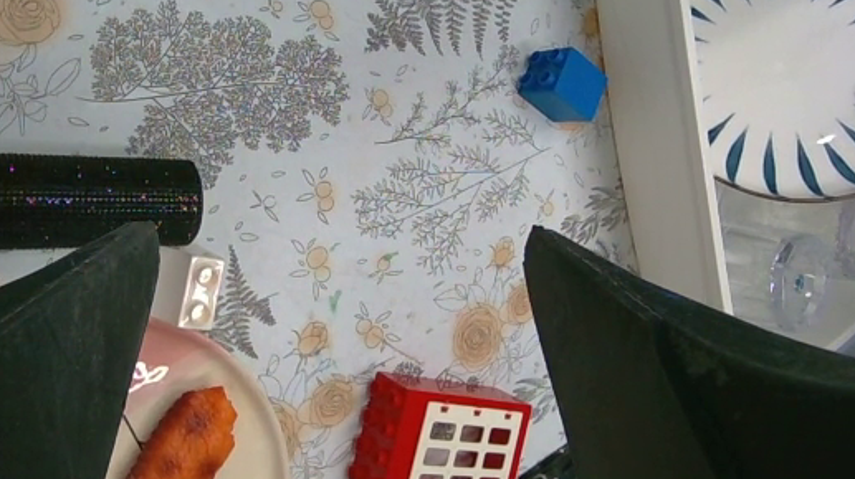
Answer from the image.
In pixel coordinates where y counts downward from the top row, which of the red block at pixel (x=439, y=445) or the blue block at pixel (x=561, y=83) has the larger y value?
the red block
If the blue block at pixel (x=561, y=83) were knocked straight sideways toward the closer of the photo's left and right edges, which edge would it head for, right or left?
right
